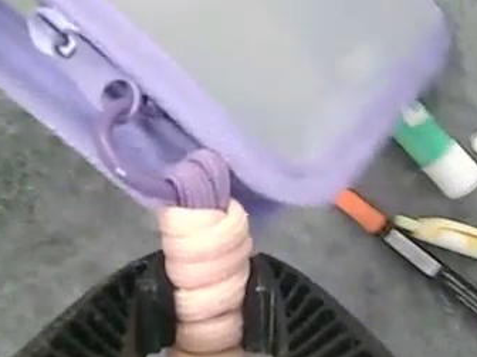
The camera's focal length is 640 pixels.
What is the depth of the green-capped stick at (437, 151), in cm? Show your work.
Actual span ≈ 1.9 cm
Edge pixels: (421, 167), (452, 138)
Span in pixels = √((452 - 421)² + (167 - 138)²) = 42 px
Distance = focal length · actual span / span in pixels = 640 · 1.9 / 42 = 29.0 cm
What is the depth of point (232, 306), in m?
0.121
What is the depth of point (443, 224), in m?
0.302
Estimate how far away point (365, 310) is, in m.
0.304
